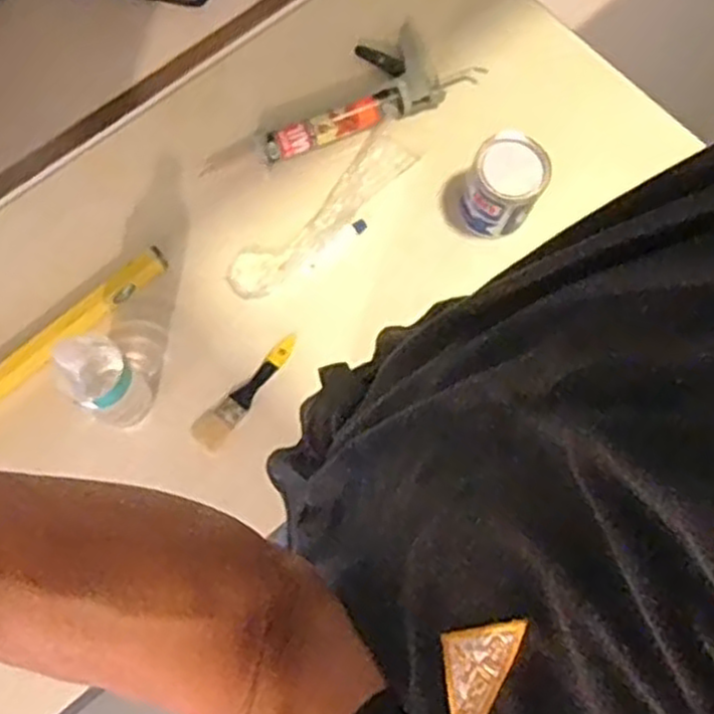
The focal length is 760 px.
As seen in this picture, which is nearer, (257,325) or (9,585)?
(9,585)

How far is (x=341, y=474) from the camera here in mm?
467

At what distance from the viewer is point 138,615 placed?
248mm

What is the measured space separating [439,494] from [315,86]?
919mm

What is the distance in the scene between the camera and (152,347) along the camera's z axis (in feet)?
3.409

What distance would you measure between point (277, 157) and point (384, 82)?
20.5cm

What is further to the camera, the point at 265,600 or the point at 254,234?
the point at 254,234

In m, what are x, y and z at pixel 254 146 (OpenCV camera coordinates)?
(-0.150, -0.310, 1.110)

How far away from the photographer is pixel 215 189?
109.8cm

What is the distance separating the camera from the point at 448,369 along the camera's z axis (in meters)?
0.377

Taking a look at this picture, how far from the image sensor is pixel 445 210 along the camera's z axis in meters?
1.106

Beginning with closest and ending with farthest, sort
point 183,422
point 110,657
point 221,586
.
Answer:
point 110,657 < point 221,586 < point 183,422

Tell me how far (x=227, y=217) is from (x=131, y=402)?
30.4 cm

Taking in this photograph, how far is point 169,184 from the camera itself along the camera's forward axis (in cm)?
107.3

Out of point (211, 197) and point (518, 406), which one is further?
point (211, 197)

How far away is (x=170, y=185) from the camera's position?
1.073m

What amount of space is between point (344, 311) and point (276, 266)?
12.7cm

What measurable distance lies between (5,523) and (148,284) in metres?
0.858

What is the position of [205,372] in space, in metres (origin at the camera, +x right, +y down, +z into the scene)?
(-0.209, 0.021, 1.054)

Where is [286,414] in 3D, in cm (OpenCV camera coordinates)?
(-9.4, 7.6, 101.5)

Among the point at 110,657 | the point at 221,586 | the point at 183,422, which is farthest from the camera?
the point at 183,422

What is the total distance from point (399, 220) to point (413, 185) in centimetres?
5.8

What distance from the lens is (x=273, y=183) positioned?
1.127 meters
